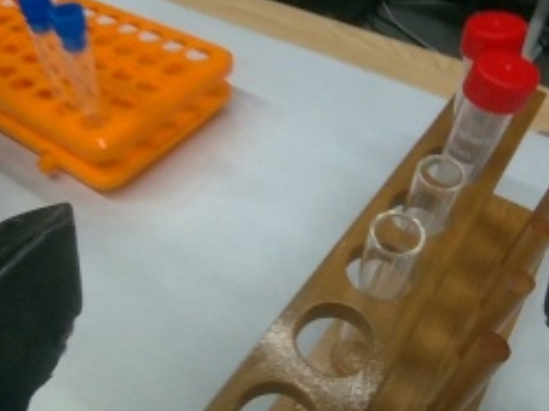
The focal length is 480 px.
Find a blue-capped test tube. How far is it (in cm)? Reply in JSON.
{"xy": [69, 20], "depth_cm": 22.2}
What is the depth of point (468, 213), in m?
0.171
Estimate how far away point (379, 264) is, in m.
0.134
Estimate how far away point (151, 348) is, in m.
0.228
